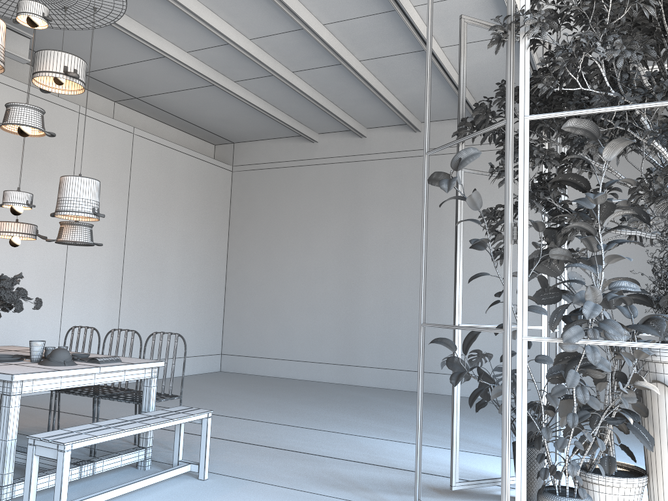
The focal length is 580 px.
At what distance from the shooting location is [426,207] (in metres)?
3.70

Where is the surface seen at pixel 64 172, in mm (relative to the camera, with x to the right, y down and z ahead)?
(-3591, -1040, 7720)

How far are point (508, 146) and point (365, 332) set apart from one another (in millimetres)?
6788

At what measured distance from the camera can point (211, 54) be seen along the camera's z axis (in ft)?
23.6

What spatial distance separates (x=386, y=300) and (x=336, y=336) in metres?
1.08

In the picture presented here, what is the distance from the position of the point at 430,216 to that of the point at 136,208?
457 cm

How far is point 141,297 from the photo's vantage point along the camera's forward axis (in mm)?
8934

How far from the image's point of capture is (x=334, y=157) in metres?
10.1

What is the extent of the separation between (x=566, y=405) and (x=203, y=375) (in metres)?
7.59

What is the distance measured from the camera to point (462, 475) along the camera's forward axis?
4.47 m

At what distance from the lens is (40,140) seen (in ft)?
24.3

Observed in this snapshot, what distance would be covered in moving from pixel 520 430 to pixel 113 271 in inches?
276

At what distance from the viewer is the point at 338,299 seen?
9.79m

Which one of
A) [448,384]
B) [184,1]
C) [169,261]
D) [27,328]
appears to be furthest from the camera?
[169,261]

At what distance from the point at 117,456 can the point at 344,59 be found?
16.1 ft

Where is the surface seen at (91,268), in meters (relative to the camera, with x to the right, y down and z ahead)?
(-3.39, 0.25, 8.10)

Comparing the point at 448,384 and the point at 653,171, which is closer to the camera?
the point at 653,171

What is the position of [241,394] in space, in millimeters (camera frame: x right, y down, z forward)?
(-1276, 1998, 8000)

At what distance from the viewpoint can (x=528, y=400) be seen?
326 inches

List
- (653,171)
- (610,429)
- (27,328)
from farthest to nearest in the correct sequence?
(27,328) → (653,171) → (610,429)

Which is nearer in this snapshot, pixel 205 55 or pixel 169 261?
pixel 205 55

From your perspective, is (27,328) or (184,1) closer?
(184,1)

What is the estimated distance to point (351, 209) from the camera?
9862 millimetres
